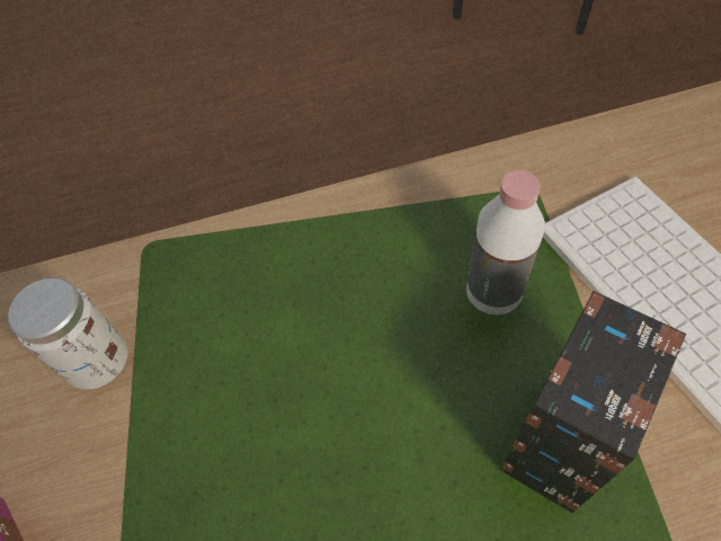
Need depth of the bottle located at [506, 245] from the camera. [cm] Roughly is fine. Answer in JSON.
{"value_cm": 51}
The jar located at [68, 333]: less than 70 centimeters from camera? Answer in JSON.
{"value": true}
I'd like the distance from the camera to the box located at [594, 402]. [cm] Roughly is fine. Answer in JSON.
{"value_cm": 39}
How far from the jar located at [68, 333] is the bottle located at [506, 245] in cm? Roughly is fine. Answer in JSON.
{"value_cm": 37}
how far is it the box located at [594, 402] to point [138, 360]
[cm] Roughly is fine. Answer in JSON.
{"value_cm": 42}
Which one is more distant from the lens: point [138, 360] or point [19, 535]? Answer in JSON.
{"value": "point [138, 360]"}
